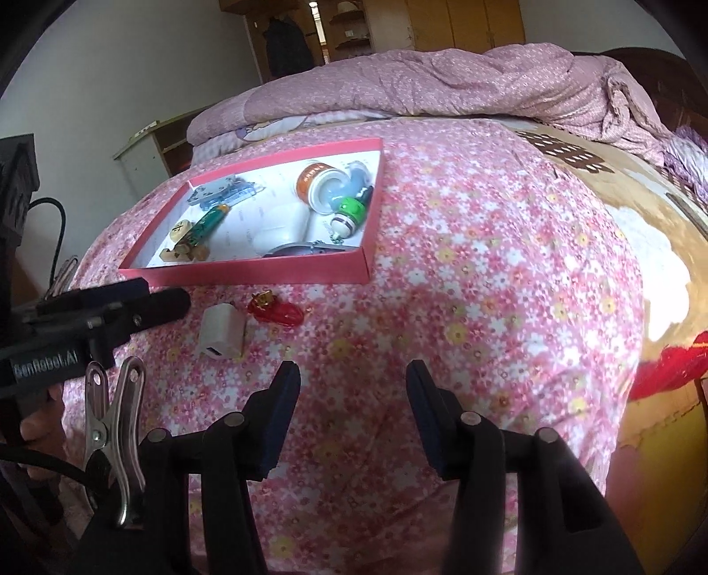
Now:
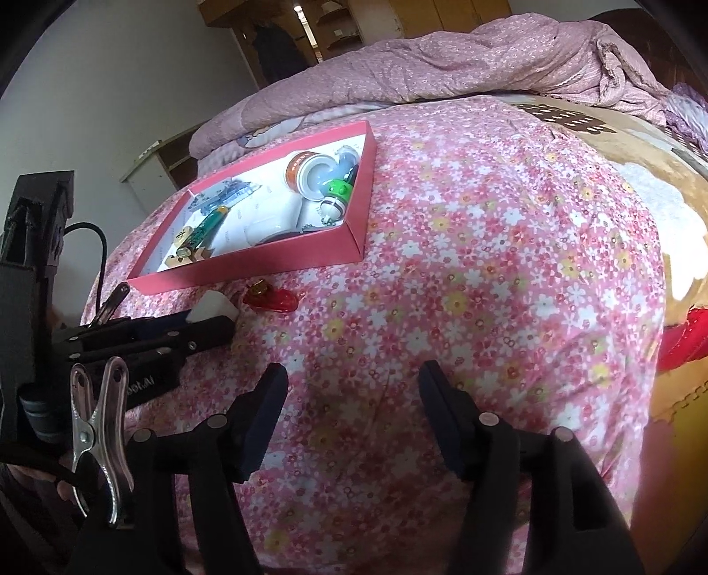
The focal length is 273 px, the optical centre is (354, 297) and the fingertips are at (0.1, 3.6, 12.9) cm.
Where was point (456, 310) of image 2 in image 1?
[456, 340]
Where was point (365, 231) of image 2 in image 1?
[373, 254]
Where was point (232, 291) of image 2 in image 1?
[233, 296]
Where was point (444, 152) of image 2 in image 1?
[453, 181]
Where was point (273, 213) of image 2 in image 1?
[282, 223]
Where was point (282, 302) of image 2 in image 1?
[287, 315]
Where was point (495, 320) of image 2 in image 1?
[491, 352]
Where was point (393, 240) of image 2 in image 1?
[400, 266]
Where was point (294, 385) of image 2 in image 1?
[299, 399]
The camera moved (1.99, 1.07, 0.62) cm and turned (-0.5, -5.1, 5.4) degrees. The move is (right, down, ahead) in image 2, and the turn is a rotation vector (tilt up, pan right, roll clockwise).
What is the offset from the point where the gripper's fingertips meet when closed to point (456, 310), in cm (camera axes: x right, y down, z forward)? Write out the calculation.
Same point in image 1: (456, 340)
Lens distortion: too large to triangulate
Depth ≈ 13.2 cm
Right of the camera ≈ 5.2 cm
Down from the camera ≈ 0.6 cm
From the fingertips = (right, down, depth) − fingertips = (5.2, 0.6, 13.2) − (0.1, 3.6, 12.9) = (5.1, -3.0, 0.3) cm
Between the fingers? no
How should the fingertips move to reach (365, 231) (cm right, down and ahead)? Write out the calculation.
Same point in image 1: (373, 254)
Lens distortion: small
With the camera's turn undone = (373, 254) rotated by (0.5, 5.1, -5.4) degrees = (393, 248)
Disparity in x = 393 − 365 = 28 px
Pixels from centre = 393 − 354 = 39 px
Depth = (focal length × move right − pixels from centre × move ahead) / disparity = (273 × 1.99 − 39 × 0.62) / 28 = (543.27 − 24.18) / 28 = 519.09 / 28 = 18.5 cm
Right of the camera = (x − centre x) × depth / focal length = (365 − 354) × 18.5 / 273 = 0.7 cm
Down from the camera = (y − centre y) × depth / focal length = (231 − 297) × 18.5 / 273 = -4.5 cm
From the fingertips = (right, down, depth) − fingertips = (0.7, -4.5, 18.5) − (0.1, 3.6, 12.9) = (0.6, -8.1, 5.6) cm
Between the fingers? no
